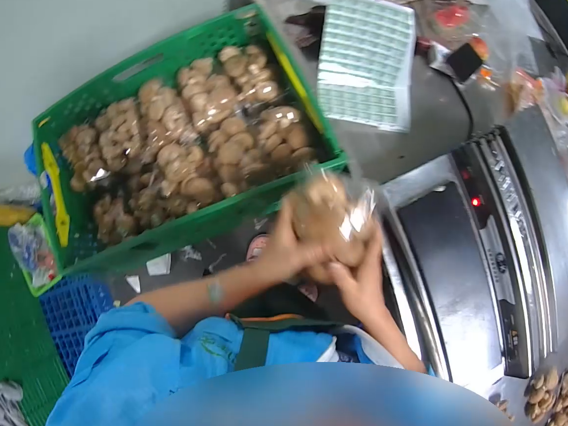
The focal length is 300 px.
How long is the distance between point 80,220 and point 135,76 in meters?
0.388

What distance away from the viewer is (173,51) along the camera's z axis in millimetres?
590

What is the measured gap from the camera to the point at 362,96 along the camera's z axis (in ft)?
1.932

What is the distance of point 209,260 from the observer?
1.421 m

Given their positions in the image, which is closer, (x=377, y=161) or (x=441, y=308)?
(x=441, y=308)

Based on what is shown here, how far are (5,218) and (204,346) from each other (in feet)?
4.945

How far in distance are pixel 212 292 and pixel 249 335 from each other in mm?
111

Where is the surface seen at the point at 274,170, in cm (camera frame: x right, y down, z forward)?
(-1.8, -8.3, 59.4)

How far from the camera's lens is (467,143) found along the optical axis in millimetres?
447

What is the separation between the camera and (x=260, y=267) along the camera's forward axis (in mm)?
378

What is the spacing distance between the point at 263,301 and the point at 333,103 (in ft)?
1.332

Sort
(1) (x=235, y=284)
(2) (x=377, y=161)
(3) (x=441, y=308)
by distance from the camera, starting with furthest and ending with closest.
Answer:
(2) (x=377, y=161)
(3) (x=441, y=308)
(1) (x=235, y=284)

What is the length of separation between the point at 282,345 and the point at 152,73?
674mm

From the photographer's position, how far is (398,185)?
0.502 meters

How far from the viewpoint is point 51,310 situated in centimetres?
126.4

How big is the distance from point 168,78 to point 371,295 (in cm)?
66.6

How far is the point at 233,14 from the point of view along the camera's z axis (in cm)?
54.4

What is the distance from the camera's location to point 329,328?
309mm

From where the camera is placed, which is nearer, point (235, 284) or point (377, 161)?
point (235, 284)

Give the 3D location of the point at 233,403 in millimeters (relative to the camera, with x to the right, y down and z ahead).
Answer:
(-29, 127, 171)

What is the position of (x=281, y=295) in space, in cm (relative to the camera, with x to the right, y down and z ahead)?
(-0.3, 16.1, 57.8)

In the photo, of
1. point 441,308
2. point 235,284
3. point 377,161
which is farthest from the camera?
point 377,161
